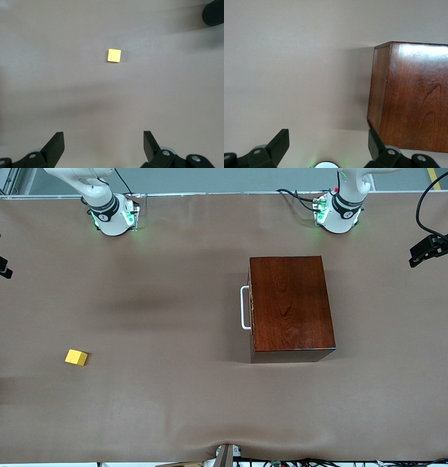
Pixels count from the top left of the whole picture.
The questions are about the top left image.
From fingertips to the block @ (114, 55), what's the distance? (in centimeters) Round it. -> 44 cm
